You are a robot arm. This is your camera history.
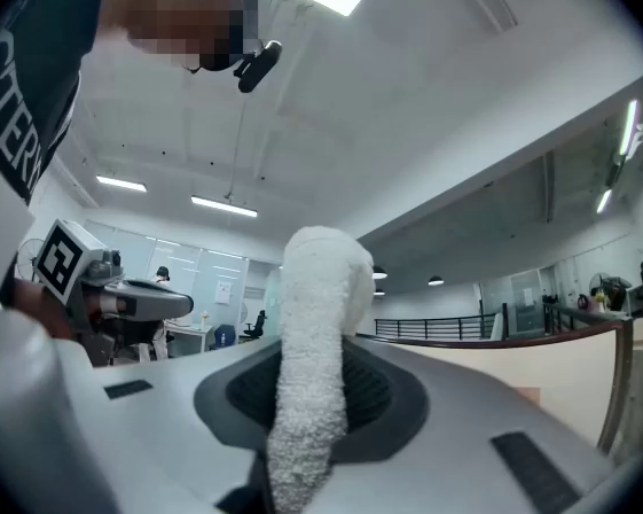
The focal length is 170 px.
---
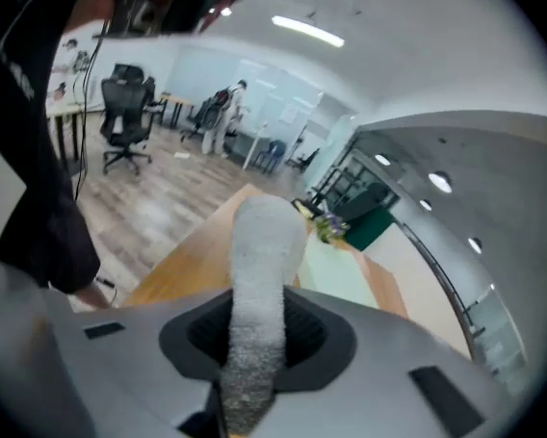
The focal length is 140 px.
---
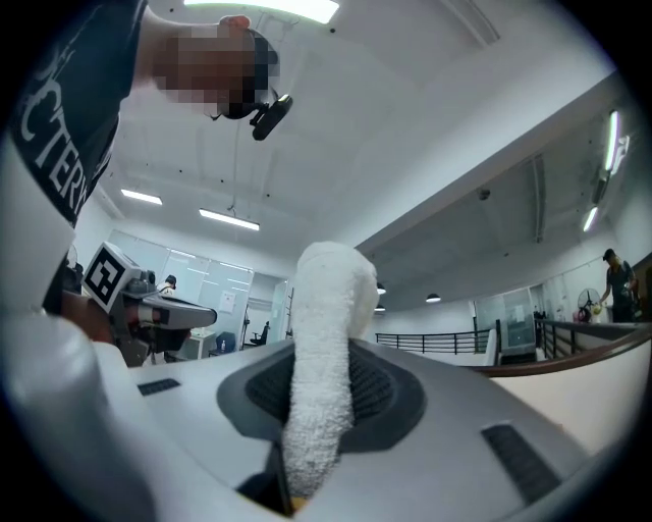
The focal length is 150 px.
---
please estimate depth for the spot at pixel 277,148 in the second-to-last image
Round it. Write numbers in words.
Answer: ten feet
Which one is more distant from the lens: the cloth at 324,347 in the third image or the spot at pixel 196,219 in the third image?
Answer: the spot at pixel 196,219 in the third image
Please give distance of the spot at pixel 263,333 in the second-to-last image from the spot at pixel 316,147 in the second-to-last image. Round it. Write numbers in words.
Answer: nineteen feet
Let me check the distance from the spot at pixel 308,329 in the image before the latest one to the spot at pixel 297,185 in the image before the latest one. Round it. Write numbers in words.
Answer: thirteen feet
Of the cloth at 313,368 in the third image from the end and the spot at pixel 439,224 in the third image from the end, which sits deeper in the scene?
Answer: the spot at pixel 439,224 in the third image from the end
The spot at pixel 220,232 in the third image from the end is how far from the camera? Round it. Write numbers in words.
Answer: twelve feet
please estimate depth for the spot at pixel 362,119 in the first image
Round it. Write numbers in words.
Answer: seven feet
